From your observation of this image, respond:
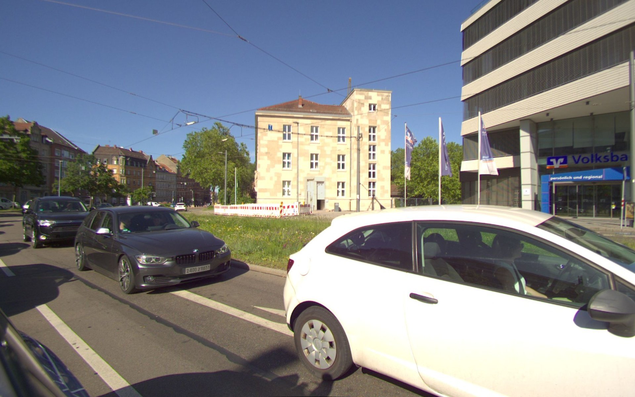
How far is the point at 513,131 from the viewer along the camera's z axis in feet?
102

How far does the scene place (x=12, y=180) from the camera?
151 ft

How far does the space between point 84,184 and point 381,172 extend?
58.3 metres

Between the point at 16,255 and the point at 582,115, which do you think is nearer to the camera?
the point at 16,255

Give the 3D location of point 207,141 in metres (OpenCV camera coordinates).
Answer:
(-20.32, -10.43, 63.80)

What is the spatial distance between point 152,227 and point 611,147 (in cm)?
3320

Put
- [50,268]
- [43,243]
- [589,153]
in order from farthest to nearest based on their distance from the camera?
[589,153] → [43,243] → [50,268]

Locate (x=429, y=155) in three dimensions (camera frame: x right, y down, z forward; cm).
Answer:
(2366, -820, 6680)

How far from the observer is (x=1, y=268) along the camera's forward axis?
25.0 ft

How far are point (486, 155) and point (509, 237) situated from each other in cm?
2115

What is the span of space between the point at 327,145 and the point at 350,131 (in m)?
3.49

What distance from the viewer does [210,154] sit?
7312 cm

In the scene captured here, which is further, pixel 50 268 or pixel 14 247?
pixel 14 247

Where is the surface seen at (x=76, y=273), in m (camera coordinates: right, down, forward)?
(-5.04, 1.58, 7.05)

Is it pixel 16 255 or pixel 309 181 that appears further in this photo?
pixel 309 181

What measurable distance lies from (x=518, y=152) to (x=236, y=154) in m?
52.7

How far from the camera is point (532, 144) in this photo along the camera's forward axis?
1122 inches

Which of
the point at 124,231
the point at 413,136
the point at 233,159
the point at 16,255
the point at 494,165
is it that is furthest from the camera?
the point at 233,159

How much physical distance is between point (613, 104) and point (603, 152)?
155 inches

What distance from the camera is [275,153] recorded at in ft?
138

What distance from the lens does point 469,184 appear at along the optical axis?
124ft

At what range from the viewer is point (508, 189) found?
32570mm

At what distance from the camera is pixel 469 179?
1477 inches
